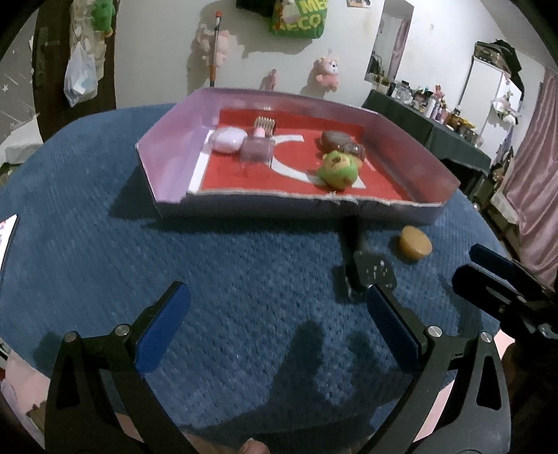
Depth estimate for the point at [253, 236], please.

17.1 cm

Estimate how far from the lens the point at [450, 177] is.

19.3 cm

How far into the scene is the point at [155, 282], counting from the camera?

12.8 cm

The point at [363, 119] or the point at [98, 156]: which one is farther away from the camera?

The point at [363, 119]

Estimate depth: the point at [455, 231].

22.9 cm

